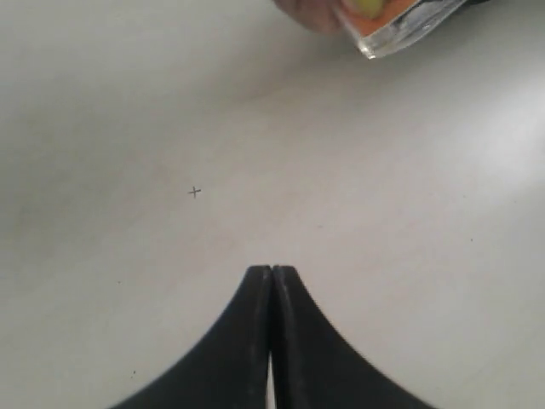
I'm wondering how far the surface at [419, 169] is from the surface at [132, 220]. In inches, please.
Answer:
9.4 in
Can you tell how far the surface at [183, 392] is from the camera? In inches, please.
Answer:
2.4 in
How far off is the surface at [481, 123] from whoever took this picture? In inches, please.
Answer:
15.3 in
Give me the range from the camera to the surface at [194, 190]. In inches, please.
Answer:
12.7 in
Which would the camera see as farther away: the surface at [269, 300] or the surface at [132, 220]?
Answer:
The surface at [132, 220]
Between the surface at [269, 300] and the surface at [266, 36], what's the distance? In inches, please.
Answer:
12.6 in
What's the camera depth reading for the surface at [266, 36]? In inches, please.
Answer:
14.8 in
